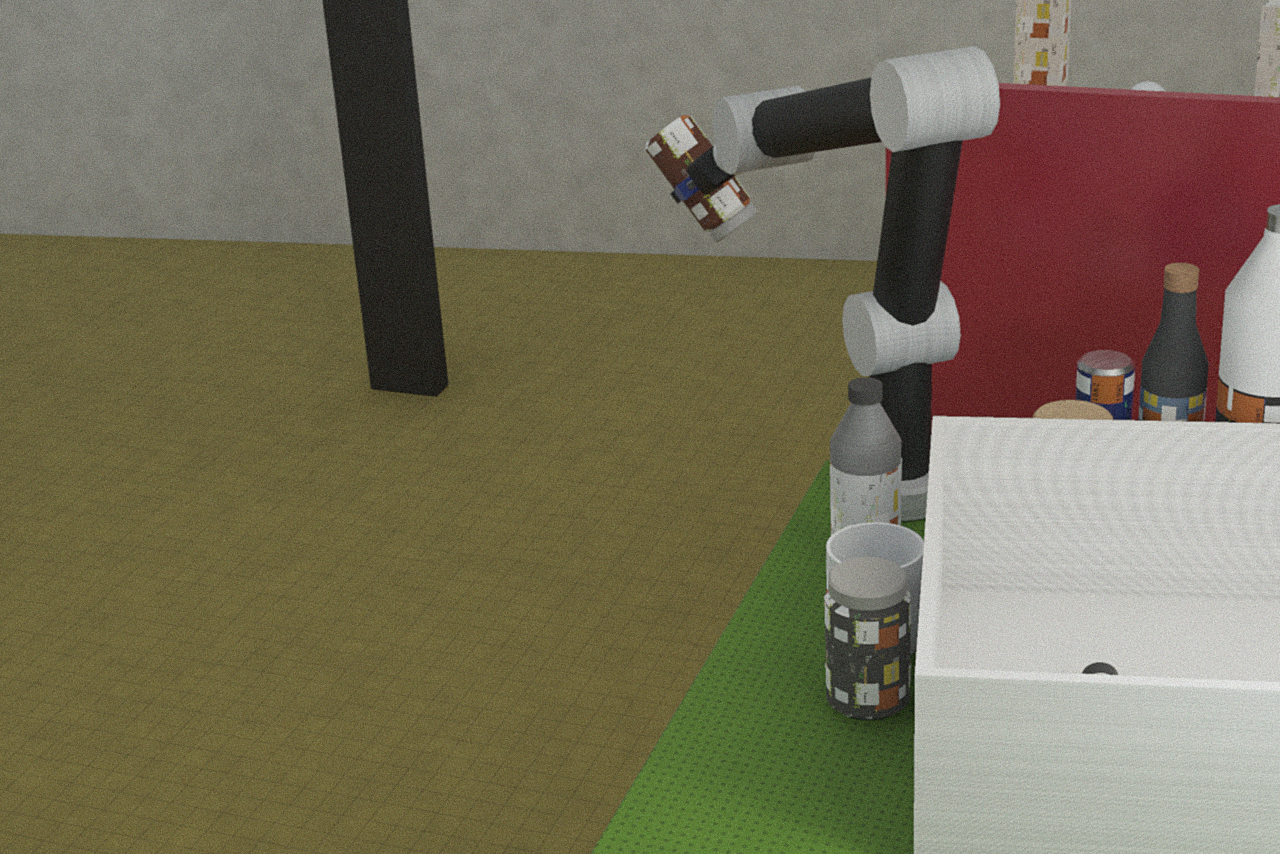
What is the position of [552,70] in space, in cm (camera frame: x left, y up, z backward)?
(20.4, 83.2, -473.5)

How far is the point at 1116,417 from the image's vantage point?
190.2 cm

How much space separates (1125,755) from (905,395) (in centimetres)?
56.2

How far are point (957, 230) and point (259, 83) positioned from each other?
120.21 inches

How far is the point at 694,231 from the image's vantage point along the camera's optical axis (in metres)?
4.839

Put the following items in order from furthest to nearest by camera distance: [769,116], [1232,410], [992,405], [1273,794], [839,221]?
[839,221] → [992,405] → [769,116] → [1232,410] → [1273,794]

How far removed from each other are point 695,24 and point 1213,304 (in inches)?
103.75

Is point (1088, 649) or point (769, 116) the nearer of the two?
point (1088, 649)

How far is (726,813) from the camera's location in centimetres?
153.7

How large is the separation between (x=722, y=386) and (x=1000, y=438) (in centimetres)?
247.6

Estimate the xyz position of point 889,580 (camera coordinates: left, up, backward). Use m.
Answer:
(-0.197, -0.121, -1.599)

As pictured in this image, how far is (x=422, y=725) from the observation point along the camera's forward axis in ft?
10.356

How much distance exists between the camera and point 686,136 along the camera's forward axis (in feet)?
7.655

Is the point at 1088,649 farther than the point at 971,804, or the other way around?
the point at 1088,649

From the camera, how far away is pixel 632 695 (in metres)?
3.199

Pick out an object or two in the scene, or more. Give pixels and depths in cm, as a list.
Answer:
- bottle (865,461): 177.2 cm

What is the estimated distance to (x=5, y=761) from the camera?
3.130 m

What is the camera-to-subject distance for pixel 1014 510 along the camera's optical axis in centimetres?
175.7
